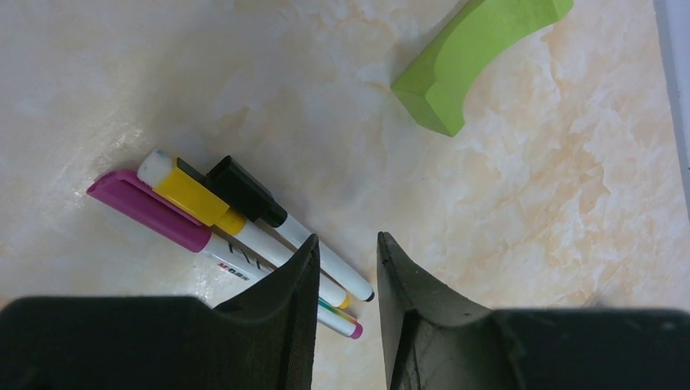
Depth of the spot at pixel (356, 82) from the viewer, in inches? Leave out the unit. 5.7
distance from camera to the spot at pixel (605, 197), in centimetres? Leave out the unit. 25.2
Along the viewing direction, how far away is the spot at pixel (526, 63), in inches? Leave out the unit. 7.0
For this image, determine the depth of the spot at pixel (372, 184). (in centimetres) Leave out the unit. 16.7
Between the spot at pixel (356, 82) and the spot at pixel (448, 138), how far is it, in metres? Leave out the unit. 0.058
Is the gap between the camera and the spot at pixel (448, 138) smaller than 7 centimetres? no
